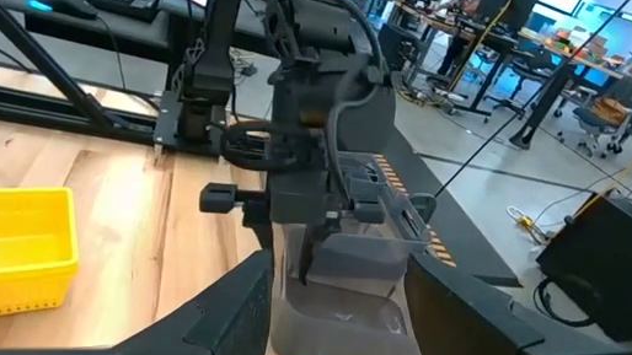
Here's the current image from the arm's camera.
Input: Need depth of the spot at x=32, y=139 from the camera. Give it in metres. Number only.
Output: 0.58
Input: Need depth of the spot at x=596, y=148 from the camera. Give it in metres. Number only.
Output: 4.97
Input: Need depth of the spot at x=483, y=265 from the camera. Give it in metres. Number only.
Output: 2.22
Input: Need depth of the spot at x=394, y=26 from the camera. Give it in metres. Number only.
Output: 4.75
